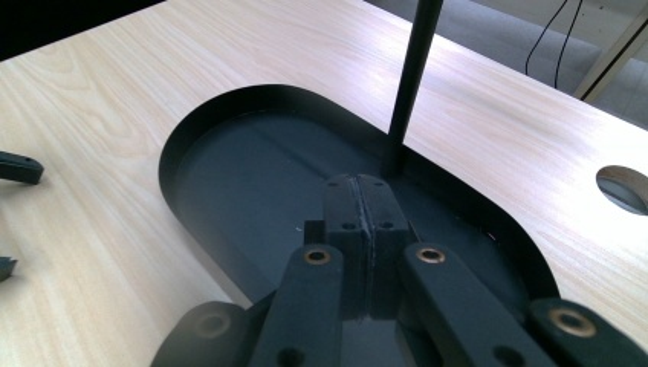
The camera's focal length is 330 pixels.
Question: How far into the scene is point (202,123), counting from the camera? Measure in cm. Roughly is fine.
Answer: approx. 29 centimetres

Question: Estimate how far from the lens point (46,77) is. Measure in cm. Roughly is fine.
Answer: approx. 36 centimetres

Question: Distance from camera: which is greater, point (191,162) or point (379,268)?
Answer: point (191,162)

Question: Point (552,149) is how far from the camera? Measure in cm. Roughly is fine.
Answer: approx. 30 centimetres

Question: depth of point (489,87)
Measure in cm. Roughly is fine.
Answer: approx. 35 centimetres

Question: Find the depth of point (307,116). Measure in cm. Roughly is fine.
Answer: approx. 31 centimetres

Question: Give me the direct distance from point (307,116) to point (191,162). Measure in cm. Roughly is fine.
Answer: approx. 11 centimetres

